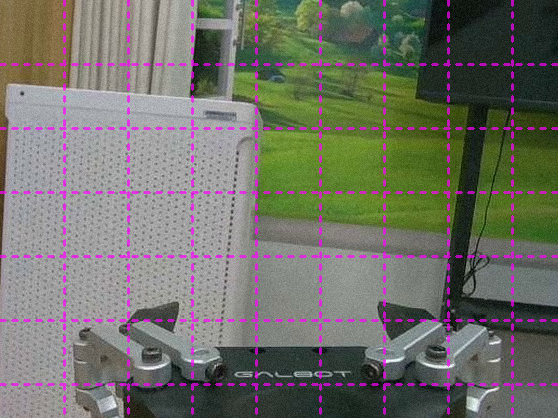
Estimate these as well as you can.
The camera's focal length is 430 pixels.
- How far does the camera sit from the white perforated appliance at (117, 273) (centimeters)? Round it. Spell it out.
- Ninety-two centimetres.
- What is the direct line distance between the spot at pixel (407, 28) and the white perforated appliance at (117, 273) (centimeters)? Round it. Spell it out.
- One hundred thirteen centimetres.
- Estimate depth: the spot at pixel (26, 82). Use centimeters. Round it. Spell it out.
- One hundred six centimetres.
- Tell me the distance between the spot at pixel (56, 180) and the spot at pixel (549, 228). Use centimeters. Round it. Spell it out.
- One hundred forty-three centimetres.
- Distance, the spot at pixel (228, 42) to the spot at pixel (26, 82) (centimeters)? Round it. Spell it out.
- Sixty-two centimetres.
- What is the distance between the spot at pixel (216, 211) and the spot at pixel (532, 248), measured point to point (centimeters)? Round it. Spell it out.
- One hundred seven centimetres.
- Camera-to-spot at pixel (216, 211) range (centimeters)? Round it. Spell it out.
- Ninety centimetres.
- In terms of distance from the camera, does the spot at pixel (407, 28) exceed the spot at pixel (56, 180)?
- Yes.
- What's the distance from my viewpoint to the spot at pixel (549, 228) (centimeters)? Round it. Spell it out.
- One hundred thirty-eight centimetres.
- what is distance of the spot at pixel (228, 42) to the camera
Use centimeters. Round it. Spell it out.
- One hundred thirty-eight centimetres.
